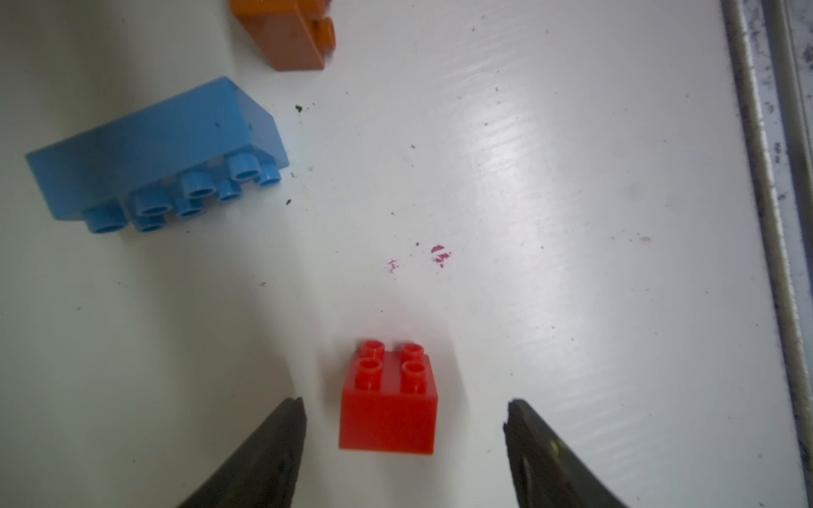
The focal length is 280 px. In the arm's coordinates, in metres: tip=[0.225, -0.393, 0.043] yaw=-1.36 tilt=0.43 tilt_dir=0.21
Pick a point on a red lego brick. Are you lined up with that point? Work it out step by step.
Red lego brick: at (387, 404)
Spot straight below the gripper: (405, 413)
Gap right in the picture ≈ -0.005 m
Gap up in the picture ≈ 0.004 m
Picture right, in the arm's axes = (cos(yaw), sin(yaw)) = (cos(-1.36), sin(-1.36)) = (0.209, -0.978)
Picture up, in the arm's axes = (-sin(yaw), cos(yaw)) = (0.978, 0.209)
Move = gap right × picture right + gap up × picture up = -0.005 × (0.209, -0.978) + 0.004 × (0.978, 0.209) = (0.003, 0.006) m
Goal = tip + move = (0.225, -0.393) + (0.003, 0.006) = (0.228, -0.387) m
Length of the move = √(0.003² + 0.006²) = 0.007 m
Lined up (within 0.02 m)? 0.007 < 0.02, so yes
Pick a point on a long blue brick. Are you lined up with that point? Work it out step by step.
Long blue brick: at (154, 163)
Spot straight below the gripper: (405, 413)
Gap right in the picture ≈ -0.074 m
Gap up in the picture ≈ 0.076 m
Picture right, in the arm's axes = (cos(yaw), sin(yaw)) = (cos(-1.36), sin(-1.36)) = (0.209, -0.978)
Picture up, in the arm's axes = (-sin(yaw), cos(yaw)) = (0.978, 0.209)
Move = gap right × picture right + gap up × picture up = -0.074 × (0.209, -0.978) + 0.076 × (0.978, 0.209) = (0.059, 0.088) m
Goal = tip + move = (0.225, -0.393) + (0.059, 0.088) = (0.284, -0.305) m
Length of the move = √(0.059² + 0.088²) = 0.106 m
Lined up (within 0.02 m)? 0.106 ≥ 0.02, so no
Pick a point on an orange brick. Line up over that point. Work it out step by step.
Orange brick: at (294, 34)
Spot straight below the gripper: (405, 413)
Gap right in the picture ≈ -0.035 m
Gap up in the picture ≈ 0.116 m
Picture right, in the arm's axes = (cos(yaw), sin(yaw)) = (cos(-1.36), sin(-1.36)) = (0.209, -0.978)
Picture up, in the arm's axes = (-sin(yaw), cos(yaw)) = (0.978, 0.209)
Move = gap right × picture right + gap up × picture up = -0.035 × (0.209, -0.978) + 0.116 × (0.978, 0.209) = (0.106, 0.058) m
Goal = tip + move = (0.225, -0.393) + (0.106, 0.058) = (0.331, -0.335) m
Length of the move = √(0.106² + 0.058²) = 0.121 m
Lined up before moving (within 0.02 m)? 0.121 ≥ 0.02, so no
